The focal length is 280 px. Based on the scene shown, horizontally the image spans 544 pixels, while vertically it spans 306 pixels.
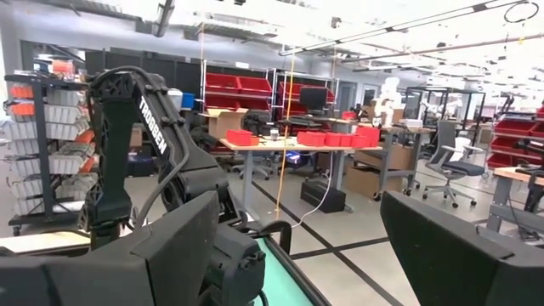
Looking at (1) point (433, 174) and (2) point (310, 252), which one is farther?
(1) point (433, 174)

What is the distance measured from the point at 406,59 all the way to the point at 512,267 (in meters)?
5.935

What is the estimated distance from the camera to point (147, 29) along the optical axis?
4731 mm

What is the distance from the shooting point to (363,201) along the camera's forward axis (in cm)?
341.9

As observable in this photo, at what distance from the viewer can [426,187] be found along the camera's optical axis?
3634mm

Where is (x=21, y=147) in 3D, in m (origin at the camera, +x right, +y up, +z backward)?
(-1.985, 0.052, -2.135)

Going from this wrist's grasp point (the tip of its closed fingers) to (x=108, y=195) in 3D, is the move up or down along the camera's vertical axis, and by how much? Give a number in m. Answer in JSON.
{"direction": "down", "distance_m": 0.062}

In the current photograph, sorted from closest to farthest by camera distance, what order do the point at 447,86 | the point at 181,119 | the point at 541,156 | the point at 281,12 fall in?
the point at 181,119 < the point at 541,156 < the point at 281,12 < the point at 447,86

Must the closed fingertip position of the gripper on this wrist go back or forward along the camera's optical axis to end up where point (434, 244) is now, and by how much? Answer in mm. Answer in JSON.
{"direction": "back", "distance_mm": 34}

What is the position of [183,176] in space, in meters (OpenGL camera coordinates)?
(-0.102, -0.025, -0.310)

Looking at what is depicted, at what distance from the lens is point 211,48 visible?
16.353 feet

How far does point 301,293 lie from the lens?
0.528 m

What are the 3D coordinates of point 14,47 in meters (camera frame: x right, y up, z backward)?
(-3.981, 1.645, -4.180)

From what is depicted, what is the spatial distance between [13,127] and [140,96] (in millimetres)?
2485

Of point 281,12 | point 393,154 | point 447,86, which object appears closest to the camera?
point 393,154

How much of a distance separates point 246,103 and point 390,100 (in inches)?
83.07

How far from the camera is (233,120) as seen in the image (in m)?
2.788

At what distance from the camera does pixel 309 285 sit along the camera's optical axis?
0.534 m

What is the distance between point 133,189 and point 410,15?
468.3cm

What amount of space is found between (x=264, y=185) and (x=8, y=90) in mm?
2682

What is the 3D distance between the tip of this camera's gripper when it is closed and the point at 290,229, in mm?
664

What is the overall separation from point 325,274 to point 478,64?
16.460ft

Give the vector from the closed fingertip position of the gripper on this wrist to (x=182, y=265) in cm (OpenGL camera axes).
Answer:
(-3.5, -1.2, 3.5)

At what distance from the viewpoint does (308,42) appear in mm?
5227

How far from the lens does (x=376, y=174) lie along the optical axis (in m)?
3.378

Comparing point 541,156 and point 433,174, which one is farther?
point 433,174
